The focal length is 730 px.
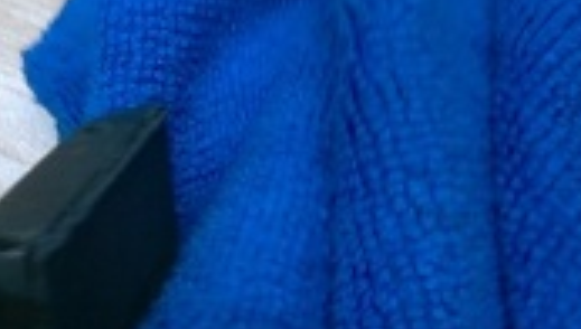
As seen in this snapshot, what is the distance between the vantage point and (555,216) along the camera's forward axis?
8.9 centimetres

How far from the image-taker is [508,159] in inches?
3.65

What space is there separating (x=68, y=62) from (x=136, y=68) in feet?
0.05

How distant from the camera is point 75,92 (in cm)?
11.5

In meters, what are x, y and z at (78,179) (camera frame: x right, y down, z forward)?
(-0.021, 0.001, 0.075)

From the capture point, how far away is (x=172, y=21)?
0.359 feet

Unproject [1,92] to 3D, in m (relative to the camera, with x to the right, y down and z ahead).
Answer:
(-0.052, -0.014, 0.139)

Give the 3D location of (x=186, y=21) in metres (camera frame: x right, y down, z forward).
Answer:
(-0.015, -0.021, 0.110)

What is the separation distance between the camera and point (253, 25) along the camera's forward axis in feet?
0.37

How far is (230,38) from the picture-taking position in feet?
0.37

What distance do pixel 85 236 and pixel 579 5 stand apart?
7.3cm

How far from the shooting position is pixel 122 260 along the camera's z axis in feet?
0.26

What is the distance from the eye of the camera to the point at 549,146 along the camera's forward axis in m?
0.09

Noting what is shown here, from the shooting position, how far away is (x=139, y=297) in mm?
83

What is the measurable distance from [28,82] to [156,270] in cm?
6.2
